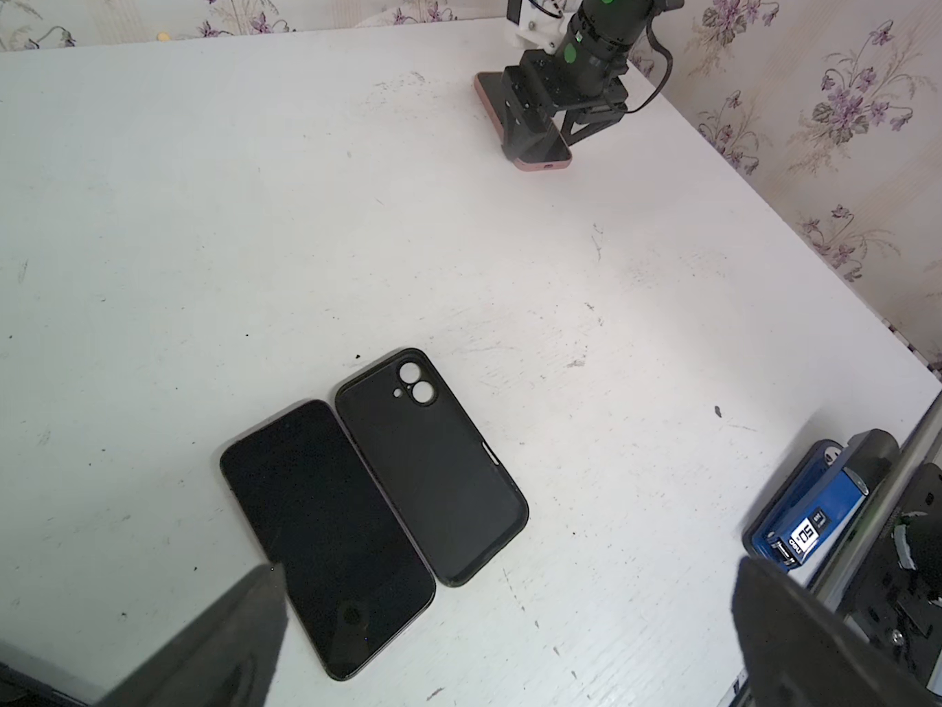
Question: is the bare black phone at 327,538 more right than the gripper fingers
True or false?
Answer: false

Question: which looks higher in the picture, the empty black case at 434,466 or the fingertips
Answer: In the picture, the empty black case at 434,466 appears higher than the fingertips.

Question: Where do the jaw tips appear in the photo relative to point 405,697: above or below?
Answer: The jaw tips appear above point 405,697 in the photo.

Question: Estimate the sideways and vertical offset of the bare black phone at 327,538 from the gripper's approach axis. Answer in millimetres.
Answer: Move the gripper 116 mm left and 152 mm down.

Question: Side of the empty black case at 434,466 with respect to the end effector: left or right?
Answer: Left, that's it.

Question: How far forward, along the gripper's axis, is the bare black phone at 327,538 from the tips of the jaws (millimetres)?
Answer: Roughly 137 mm.

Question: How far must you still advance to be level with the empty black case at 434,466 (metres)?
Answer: The empty black case at 434,466: 0.19 m.

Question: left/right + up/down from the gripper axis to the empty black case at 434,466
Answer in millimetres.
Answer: To center the empty black case at 434,466 on the tool axis, the gripper moves 57 mm left and 144 mm down.

